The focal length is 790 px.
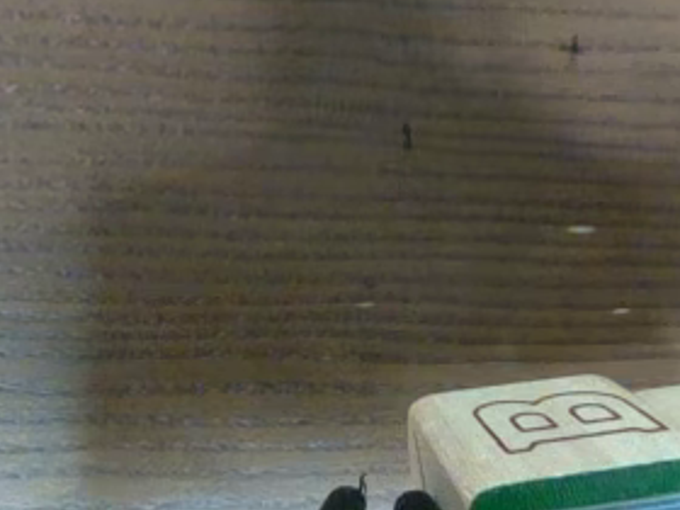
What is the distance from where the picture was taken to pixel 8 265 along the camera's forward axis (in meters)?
0.134

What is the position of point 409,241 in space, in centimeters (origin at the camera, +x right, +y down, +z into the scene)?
(1.3, -0.2, 14.4)

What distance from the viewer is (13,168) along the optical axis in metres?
0.134

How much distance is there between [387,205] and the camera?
0.144m

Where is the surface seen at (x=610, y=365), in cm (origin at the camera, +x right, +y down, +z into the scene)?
(5.2, 2.1, 15.0)

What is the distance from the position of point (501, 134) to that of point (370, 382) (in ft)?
0.172

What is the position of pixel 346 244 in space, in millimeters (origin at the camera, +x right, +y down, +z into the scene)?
(1, -2, 143)

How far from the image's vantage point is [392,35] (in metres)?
0.145

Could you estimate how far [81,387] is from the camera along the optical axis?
0.442 ft

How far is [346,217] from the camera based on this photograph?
14.3 cm

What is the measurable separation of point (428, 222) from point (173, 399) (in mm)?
55

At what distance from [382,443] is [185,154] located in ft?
0.203

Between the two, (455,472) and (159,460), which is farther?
(159,460)

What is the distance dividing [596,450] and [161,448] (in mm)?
80

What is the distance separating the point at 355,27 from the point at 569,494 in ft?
0.315

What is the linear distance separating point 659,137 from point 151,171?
9.7 centimetres

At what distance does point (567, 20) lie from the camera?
0.151 metres

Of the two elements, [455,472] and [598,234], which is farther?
[598,234]

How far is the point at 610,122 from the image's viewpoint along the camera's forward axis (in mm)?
152

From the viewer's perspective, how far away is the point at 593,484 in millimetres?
77
